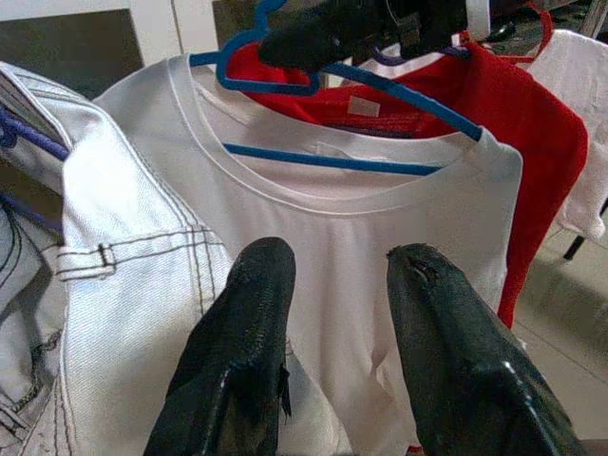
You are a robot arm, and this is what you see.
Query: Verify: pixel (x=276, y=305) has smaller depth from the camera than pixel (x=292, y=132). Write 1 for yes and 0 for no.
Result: 1
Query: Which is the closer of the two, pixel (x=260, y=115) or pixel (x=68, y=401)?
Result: pixel (x=68, y=401)
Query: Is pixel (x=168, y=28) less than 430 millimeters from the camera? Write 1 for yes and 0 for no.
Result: 0
